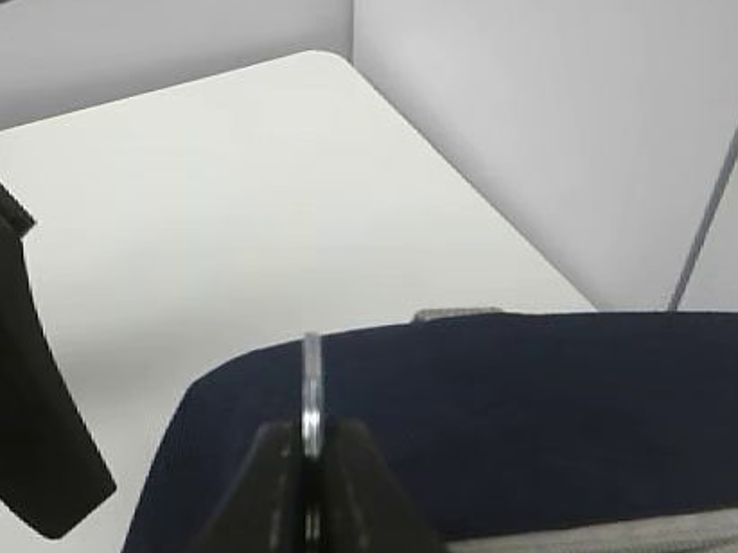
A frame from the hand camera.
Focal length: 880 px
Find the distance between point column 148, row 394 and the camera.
Depth: 49.5 centimeters.

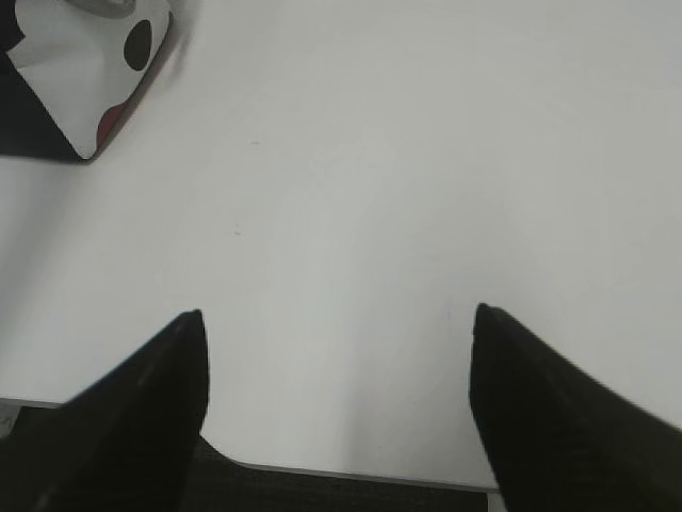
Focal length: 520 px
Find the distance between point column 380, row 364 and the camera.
Depth: 34.4 centimeters.

